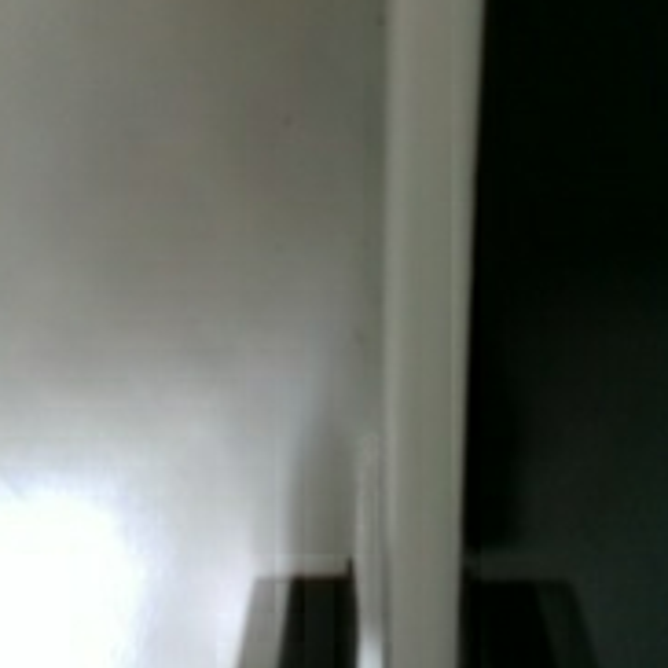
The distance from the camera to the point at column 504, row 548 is 8 cm.
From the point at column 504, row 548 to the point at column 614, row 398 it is 2 cm.
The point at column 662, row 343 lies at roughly 7 cm from the camera.
